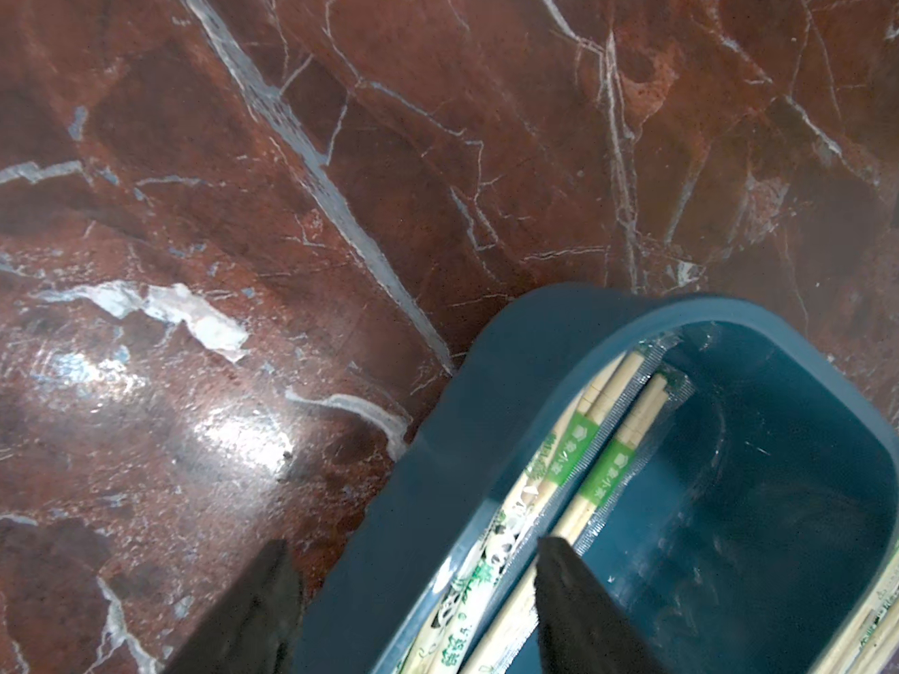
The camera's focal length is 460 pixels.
end effector tip to the green label at x=578, y=436 distance (cm) = 9.7
